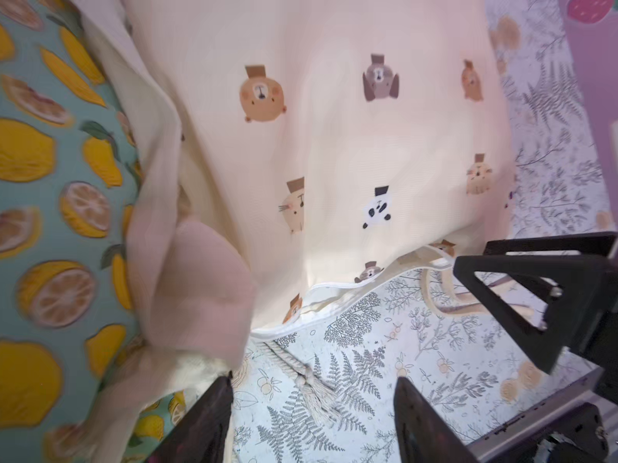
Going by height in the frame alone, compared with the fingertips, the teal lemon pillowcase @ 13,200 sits higher.
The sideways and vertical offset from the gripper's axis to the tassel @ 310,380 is 0.6 cm left and 15.1 cm down.
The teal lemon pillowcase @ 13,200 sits 11.2 cm from the gripper's fingertips.
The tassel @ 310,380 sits 18.7 cm from the gripper's fingertips.
